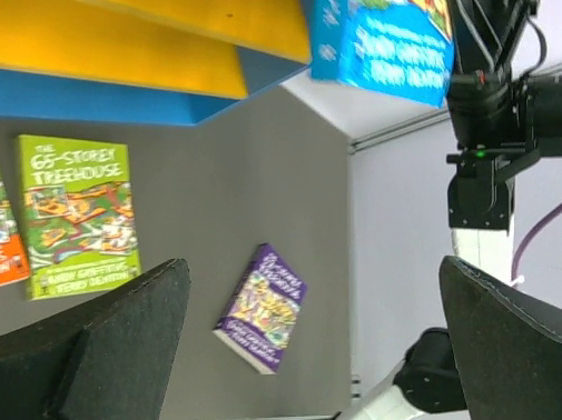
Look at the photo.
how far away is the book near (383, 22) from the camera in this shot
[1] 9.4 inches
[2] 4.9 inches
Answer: 1
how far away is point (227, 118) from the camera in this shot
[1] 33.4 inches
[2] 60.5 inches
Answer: 1
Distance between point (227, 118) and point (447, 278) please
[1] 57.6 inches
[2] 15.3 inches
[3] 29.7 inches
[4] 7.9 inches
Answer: 3
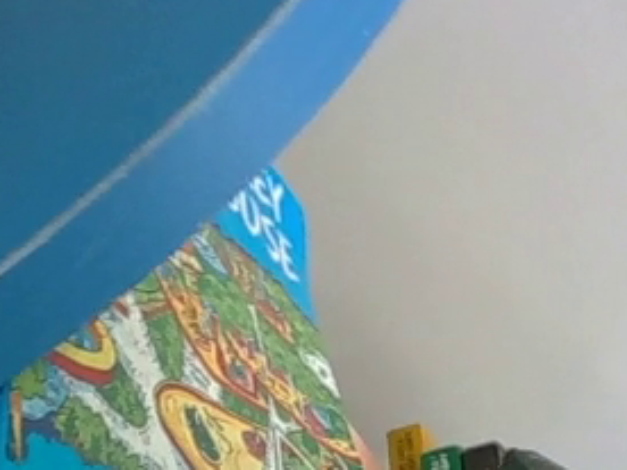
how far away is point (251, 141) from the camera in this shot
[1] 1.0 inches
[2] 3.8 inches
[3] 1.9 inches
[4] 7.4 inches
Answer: 2
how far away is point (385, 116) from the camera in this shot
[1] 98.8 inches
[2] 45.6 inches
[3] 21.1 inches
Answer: 3
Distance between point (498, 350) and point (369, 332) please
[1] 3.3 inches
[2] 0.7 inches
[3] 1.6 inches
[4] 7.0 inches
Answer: 1
